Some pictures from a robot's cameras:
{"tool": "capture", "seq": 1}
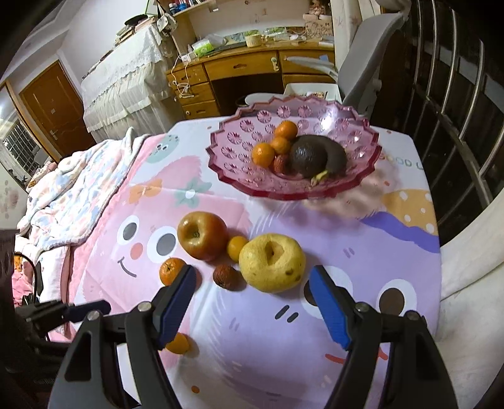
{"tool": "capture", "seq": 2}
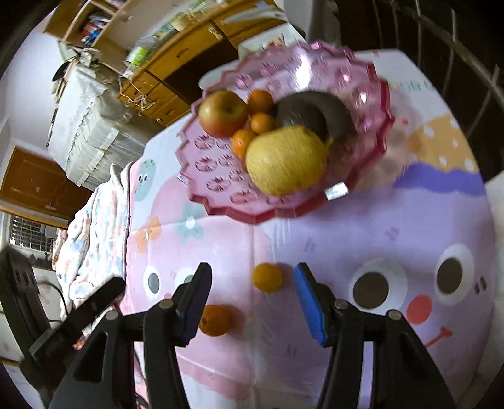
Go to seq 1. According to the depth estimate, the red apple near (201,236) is 0.228 m from the camera.
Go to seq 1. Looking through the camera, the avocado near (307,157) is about 0.263 m away.
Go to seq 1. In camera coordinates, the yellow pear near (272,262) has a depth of 0.189 m.
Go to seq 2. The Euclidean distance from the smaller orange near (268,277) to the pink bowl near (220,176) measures 0.134 m.
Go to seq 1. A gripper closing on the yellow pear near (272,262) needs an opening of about 0.068 m.
